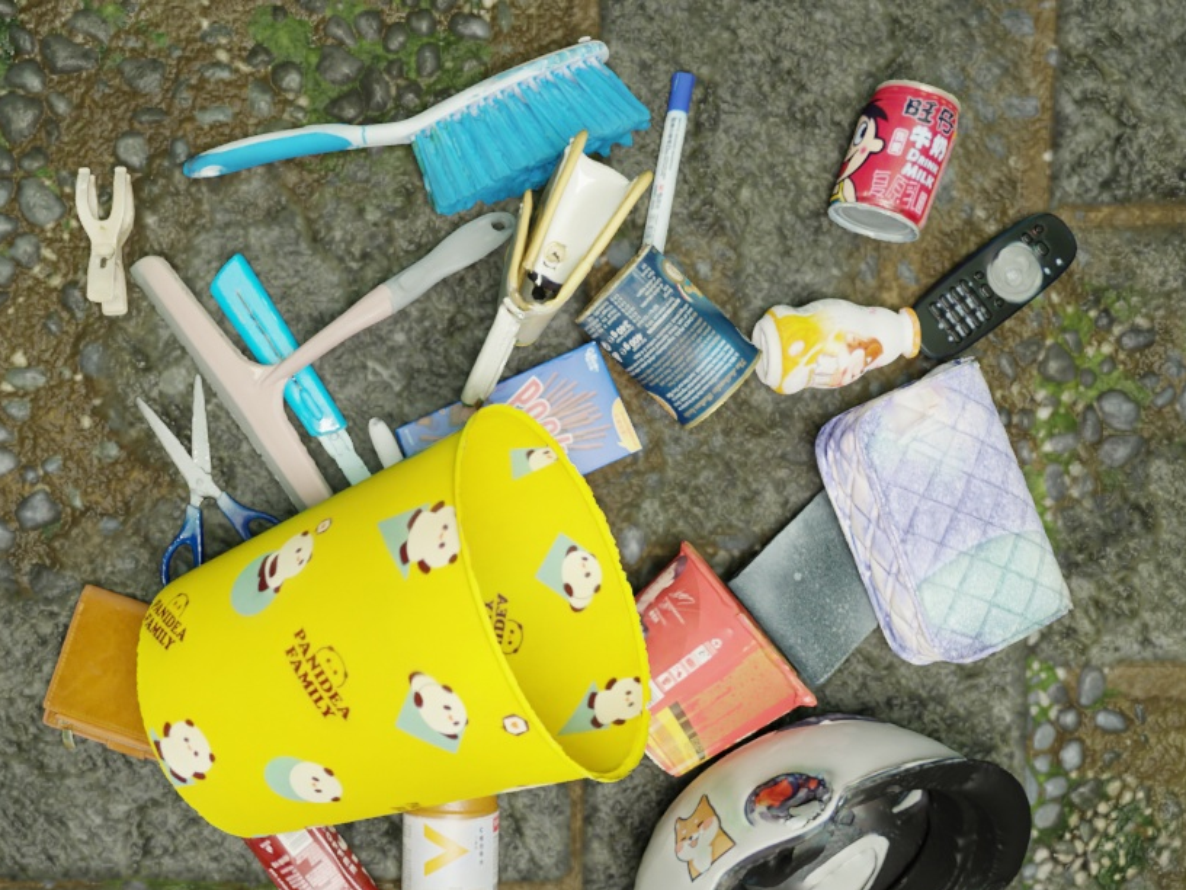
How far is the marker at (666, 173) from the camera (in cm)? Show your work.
Opposite edges: (684, 72), (652, 248)
Physical size across the line of sight ≈ 12.8 cm
Size in the image = √((684 - 652)² + (248 - 72)²) = 179 px
Focal length ≈ 1330 px
Distance = focal length × physical size / size in the image = 1330 × 12.8 / 179 = 95.1 cm
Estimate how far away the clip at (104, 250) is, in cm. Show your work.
Opposite edges: (114, 167), (118, 316)
Physical size across the line of sight ≈ 10.5 cm
Size in the image = √((118 - 114)² + (316 - 167)²) = 149 px
Distance = focal length × physical size / size in the image = 1330 × 10.5 / 149 = 93.7 cm
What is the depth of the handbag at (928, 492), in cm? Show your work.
Opposite edges: (889, 391), (996, 652)
Physical size across the line of sight ≈ 19.7 cm
Size in the image = √((996 - 889)² + (652 - 391)²) = 282 px
Distance = focal length × physical size / size in the image = 1330 × 19.7 / 282 = 92.9 cm
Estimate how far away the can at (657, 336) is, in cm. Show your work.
Opposite edges: (610, 280), (729, 395)
Physical size across the line of sight ≈ 11.5 cm
Size in the image = √((729 - 610)² + (395 - 280)²) = 165 px
Distance = focal length × physical size / size in the image = 1330 × 11.5 / 165 = 92.7 cm
